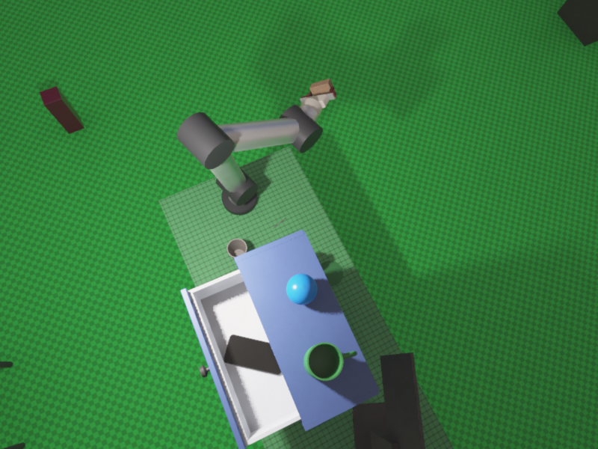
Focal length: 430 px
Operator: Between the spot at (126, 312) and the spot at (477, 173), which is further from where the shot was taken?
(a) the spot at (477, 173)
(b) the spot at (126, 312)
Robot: (a)
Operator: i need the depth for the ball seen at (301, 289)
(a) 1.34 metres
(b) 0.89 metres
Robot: (b)
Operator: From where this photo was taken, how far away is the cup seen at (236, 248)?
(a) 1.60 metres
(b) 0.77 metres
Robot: (a)
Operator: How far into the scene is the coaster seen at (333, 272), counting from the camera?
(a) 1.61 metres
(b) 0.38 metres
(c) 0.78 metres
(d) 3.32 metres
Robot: (a)
